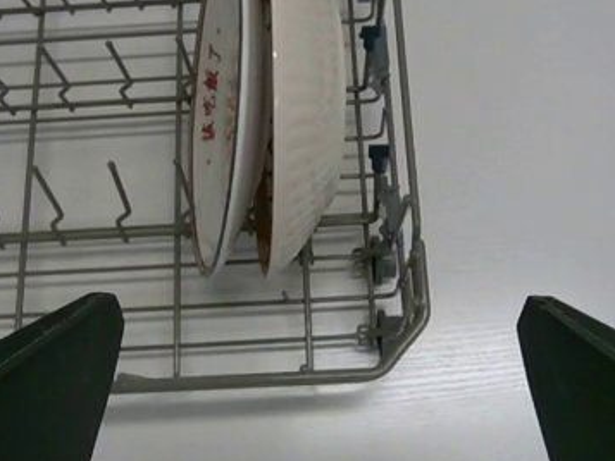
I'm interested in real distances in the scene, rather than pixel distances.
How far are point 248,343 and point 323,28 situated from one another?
23.9cm

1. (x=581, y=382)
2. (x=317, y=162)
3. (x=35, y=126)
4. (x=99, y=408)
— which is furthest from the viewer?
(x=35, y=126)

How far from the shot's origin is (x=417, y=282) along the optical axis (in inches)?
13.50

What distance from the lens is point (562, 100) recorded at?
1.725ft

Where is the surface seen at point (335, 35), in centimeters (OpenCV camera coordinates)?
(1.4, -9.7, 33.5)

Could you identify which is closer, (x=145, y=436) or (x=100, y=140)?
(x=145, y=436)

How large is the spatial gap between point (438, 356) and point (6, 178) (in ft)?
1.131

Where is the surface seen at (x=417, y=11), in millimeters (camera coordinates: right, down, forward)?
(91, -181, 551)

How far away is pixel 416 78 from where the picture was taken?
534mm

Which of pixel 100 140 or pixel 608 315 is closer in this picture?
pixel 608 315

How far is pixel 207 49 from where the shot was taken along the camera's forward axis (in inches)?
18.72

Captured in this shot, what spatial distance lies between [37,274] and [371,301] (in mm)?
239

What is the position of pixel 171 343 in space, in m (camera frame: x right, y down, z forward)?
(-0.095, 0.079, 0.482)

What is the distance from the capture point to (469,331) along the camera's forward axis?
1.571 ft

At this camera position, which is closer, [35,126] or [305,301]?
[305,301]

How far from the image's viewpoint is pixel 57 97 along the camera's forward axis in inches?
20.67

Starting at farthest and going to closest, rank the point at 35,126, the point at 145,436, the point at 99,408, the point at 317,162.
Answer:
1. the point at 35,126
2. the point at 145,436
3. the point at 317,162
4. the point at 99,408

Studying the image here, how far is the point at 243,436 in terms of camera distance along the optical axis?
0.465m

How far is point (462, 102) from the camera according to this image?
1.731 ft

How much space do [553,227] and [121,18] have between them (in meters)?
0.374

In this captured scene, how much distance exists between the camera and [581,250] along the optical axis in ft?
1.615

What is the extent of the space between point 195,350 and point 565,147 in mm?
317

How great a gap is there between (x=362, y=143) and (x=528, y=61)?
159 mm
